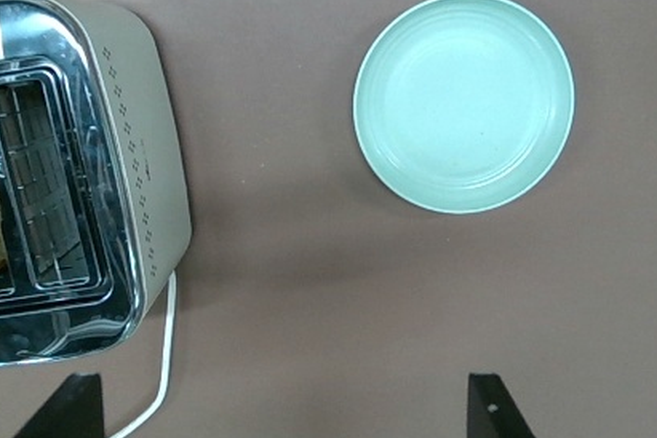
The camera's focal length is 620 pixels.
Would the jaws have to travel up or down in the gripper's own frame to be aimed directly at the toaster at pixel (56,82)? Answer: Up
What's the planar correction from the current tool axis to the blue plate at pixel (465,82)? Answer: 137 mm right; 90 mm up
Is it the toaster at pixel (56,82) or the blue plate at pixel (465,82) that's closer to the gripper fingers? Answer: The toaster
